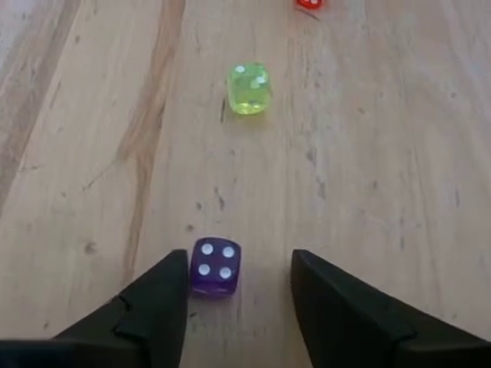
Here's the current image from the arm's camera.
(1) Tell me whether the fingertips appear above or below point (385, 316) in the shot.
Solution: above
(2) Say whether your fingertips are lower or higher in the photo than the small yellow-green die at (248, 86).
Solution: lower
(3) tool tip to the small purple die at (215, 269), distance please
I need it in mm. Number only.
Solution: 10
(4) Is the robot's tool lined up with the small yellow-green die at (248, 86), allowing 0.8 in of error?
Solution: no
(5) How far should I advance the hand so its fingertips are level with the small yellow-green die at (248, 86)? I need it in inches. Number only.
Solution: 1.5
